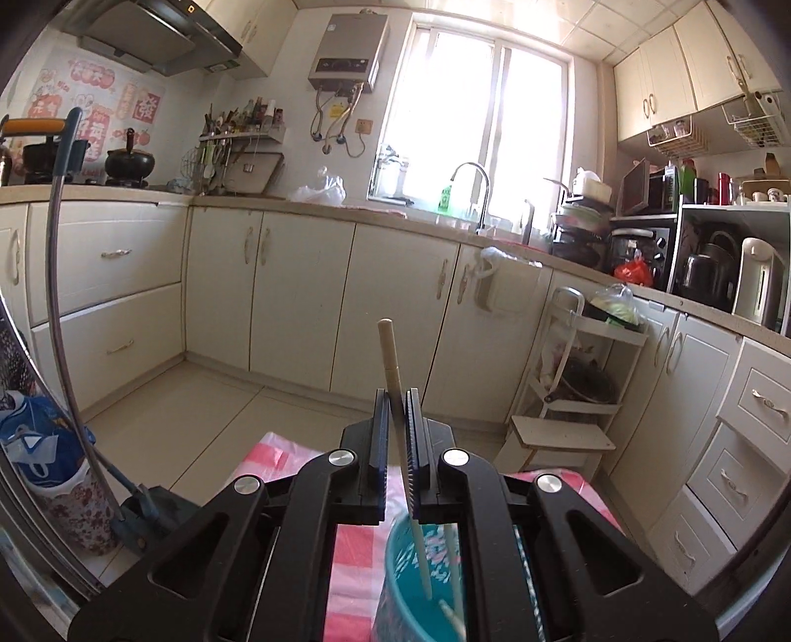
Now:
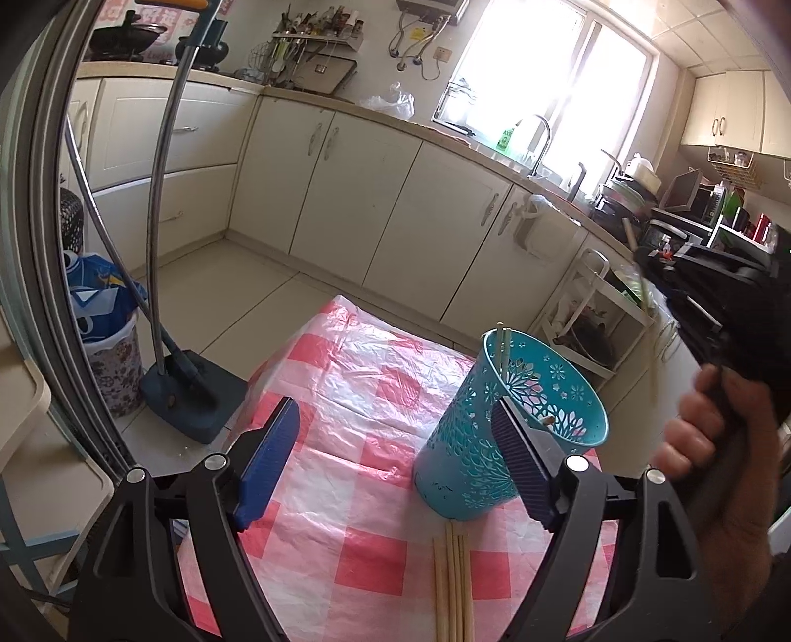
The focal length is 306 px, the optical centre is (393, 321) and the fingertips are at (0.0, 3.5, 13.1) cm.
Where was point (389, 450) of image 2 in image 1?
[335, 625]
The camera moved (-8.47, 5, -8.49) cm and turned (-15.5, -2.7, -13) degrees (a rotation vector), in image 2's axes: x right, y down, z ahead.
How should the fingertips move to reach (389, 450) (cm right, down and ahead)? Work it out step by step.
Same point in image 1: (335, 625)
Lens distortion: too large to triangulate
Depth by eye: about 29.7 cm
Right of the camera: about -0.4 cm
Down from the camera: about 13.5 cm
Offset = (right, down, depth) - fingertips = (-0.4, 13.5, 29.7) - (0.0, 3.5, 13.1) = (-0.4, 10.0, 16.6) cm
Between the fingers? no
